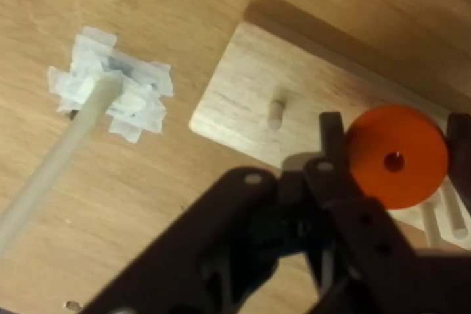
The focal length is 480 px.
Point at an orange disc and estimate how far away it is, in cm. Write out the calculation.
Location: (397, 147)
Edge pixels: (390, 105), (406, 207)
Apparent span = √((406 − 390)² + (207 − 105)²) = 103 px
True span ≈ 3.5 cm
Depth = focal length × true span ÷ apparent span = 480 × 3.5 ÷ 103 = 16.3 cm
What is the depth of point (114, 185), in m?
0.22
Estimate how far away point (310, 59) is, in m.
0.17
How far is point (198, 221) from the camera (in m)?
0.10
